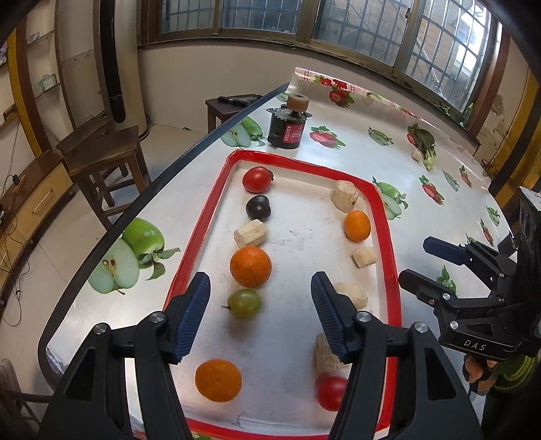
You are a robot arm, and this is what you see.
What does the green grape measure across, in mm? Leave out the unit. Answer: 26
From where this photo was taken, how far away is the smaller orange, in mm? Leave out the unit. Answer: 110
What's farther from the viewpoint: the pale cork-like block or the red-rimmed tray? Answer: red-rimmed tray
